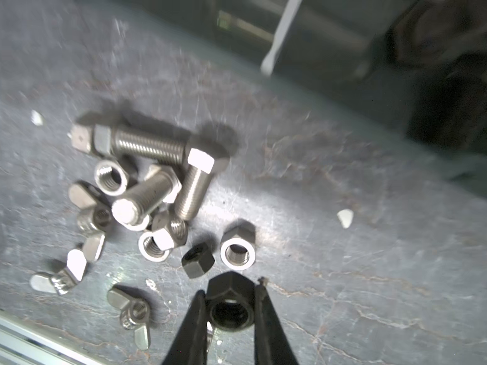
- how wide would u say the black nut at pixel (197, 260) is
I need it in cm. Return JSON.
- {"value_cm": 2.0}
- What's the depth to the silver nut at pixel (237, 246)? I need it in cm. Return JSON.
- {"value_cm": 15.4}
- Camera-to-black nut at pixel (197, 260) range? I need it in cm. Return JSON.
- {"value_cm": 14.0}
